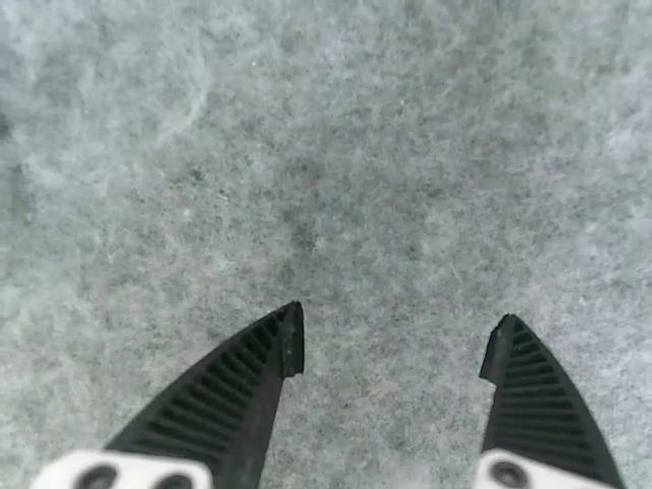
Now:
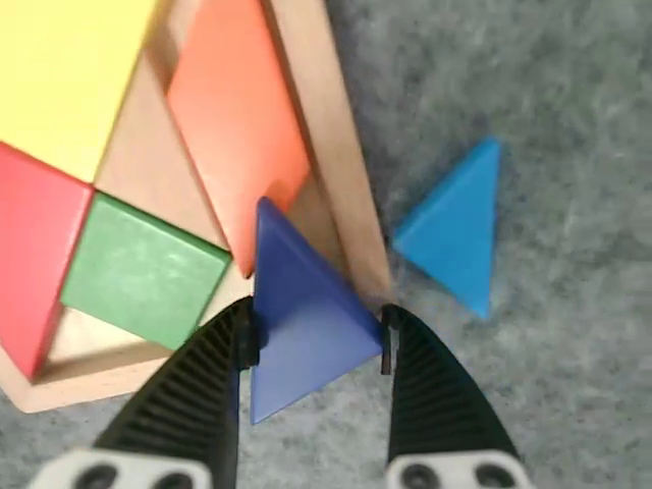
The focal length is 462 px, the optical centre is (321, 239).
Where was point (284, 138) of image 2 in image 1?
out of view
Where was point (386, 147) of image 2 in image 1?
out of view
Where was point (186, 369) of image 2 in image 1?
on the gripper
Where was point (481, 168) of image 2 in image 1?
out of view
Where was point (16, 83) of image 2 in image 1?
out of view
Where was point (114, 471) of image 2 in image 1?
on the gripper
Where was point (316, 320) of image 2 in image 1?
out of view
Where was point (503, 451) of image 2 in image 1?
on the gripper
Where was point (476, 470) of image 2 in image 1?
on the gripper
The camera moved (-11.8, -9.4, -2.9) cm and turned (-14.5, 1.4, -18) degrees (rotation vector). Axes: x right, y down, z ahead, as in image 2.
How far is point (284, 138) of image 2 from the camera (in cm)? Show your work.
Match in image 1: out of view, so can't triangulate
Depth by eye ≈ 11.0 cm
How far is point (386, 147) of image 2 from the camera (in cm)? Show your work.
Match in image 1: out of view, so can't triangulate
Depth by eye ≈ 11.5 cm
